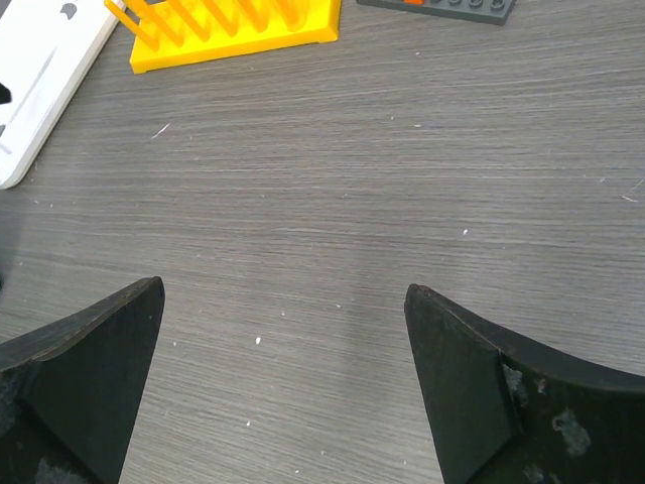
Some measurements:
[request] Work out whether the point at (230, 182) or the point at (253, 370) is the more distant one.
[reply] point at (230, 182)
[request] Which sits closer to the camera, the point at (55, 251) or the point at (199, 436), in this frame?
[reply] point at (199, 436)
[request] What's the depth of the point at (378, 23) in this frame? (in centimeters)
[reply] 37.4
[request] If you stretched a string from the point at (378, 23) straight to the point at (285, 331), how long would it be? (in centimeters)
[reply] 26.8
